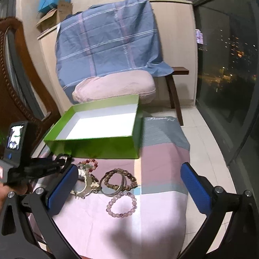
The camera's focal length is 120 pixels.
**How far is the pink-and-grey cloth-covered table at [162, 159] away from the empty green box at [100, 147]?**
approx 143 millimeters

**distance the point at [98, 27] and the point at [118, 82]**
Straight line: 714 millimeters.

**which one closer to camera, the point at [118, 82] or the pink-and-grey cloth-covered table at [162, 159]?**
The pink-and-grey cloth-covered table at [162, 159] is nearer.

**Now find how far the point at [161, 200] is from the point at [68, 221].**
Estimated: 197 millimeters.

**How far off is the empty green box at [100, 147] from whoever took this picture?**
Its depth is about 275 millimeters.

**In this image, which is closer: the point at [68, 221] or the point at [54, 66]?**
It's the point at [68, 221].

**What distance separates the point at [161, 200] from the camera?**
The camera is 195 millimeters from the point at [161, 200].

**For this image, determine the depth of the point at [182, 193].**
The camera is 205 millimeters from the point at [182, 193].

